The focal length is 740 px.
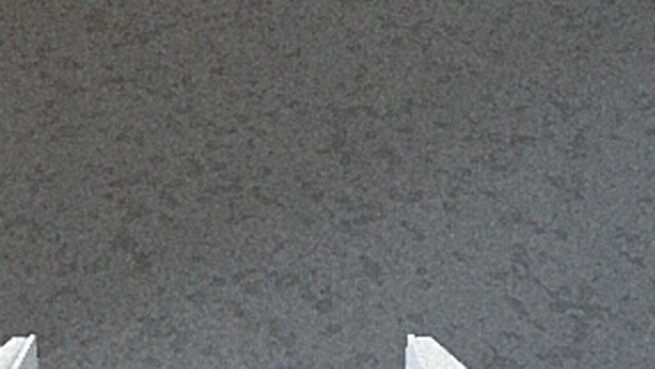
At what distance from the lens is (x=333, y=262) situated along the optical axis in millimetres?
366

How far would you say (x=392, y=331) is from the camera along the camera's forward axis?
343 millimetres

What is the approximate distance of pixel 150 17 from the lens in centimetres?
49.7

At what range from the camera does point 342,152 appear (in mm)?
416

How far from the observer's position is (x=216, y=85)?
45.1 centimetres

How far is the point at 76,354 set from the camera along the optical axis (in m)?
0.325
